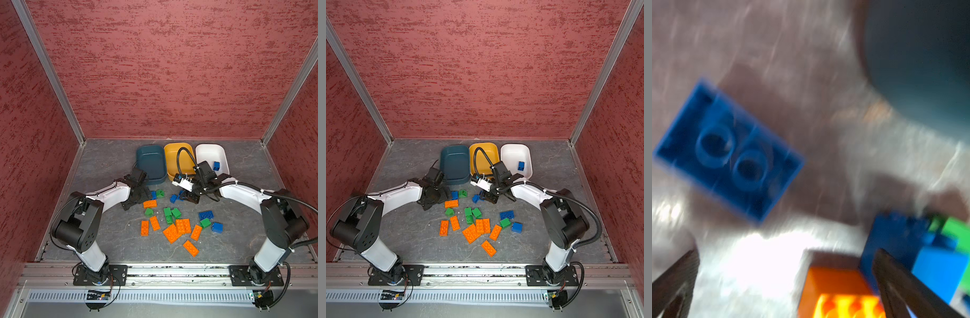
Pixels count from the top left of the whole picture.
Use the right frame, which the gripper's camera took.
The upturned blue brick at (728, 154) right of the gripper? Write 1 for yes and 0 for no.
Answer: 0
